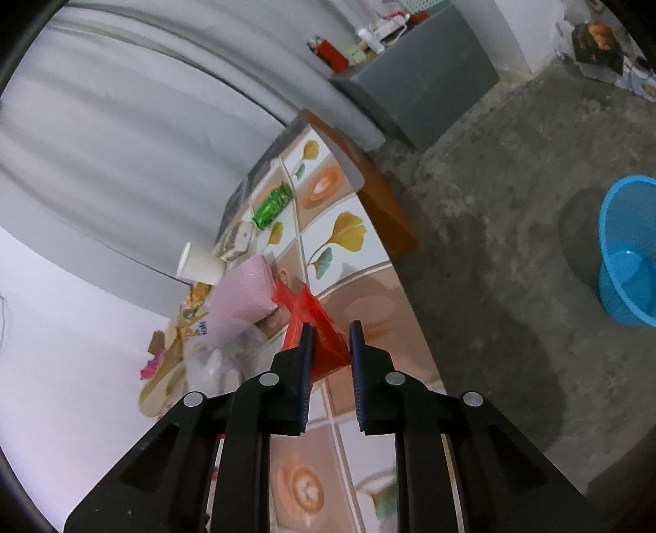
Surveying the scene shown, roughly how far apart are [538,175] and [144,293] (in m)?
1.75

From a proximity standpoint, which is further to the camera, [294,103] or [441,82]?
[294,103]

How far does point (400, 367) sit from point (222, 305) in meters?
0.20

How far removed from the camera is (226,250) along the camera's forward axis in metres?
0.40

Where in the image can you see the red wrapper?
[312,320]

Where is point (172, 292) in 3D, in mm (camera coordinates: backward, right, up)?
(-1254, -956, -132)

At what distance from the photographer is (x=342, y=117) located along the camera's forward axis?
0.92 metres

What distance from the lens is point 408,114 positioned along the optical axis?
72.8 centimetres

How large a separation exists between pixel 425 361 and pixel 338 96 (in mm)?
1031

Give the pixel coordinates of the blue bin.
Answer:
(627,250)

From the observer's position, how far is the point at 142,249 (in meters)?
1.12

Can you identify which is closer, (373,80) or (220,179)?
(373,80)

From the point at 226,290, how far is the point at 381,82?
769mm

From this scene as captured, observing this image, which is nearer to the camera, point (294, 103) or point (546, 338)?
point (546, 338)

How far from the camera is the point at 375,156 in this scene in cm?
106.4

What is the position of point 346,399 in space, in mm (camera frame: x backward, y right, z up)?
(-144, 7, -82)

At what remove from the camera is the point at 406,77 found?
62.9 centimetres

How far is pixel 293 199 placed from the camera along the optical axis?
326 millimetres

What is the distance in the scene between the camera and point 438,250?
0.67 meters

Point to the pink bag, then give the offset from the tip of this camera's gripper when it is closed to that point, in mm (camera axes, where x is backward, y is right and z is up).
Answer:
[242,295], offset (-114, -96, 10)
